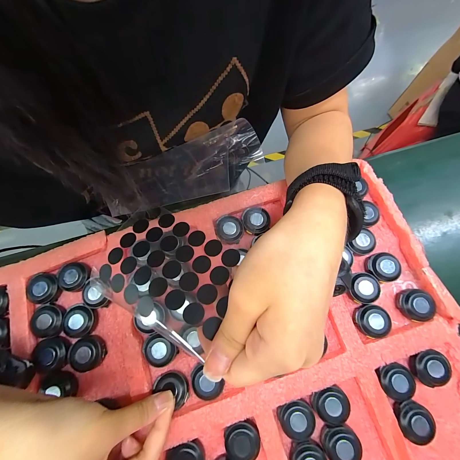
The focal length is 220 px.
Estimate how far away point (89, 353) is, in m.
0.202
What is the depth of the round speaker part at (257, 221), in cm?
23.5
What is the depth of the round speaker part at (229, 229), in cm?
23.3
